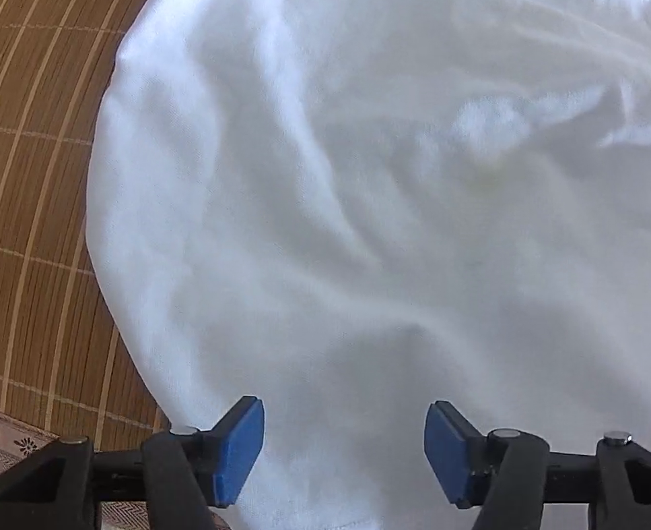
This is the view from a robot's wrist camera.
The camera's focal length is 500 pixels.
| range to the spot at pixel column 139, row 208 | 21 centimetres |
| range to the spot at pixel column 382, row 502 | 19 centimetres |
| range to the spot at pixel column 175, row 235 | 21 centimetres |
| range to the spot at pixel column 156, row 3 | 21 centimetres |
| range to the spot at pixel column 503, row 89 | 21 centimetres |
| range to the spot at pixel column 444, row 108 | 21 centimetres |
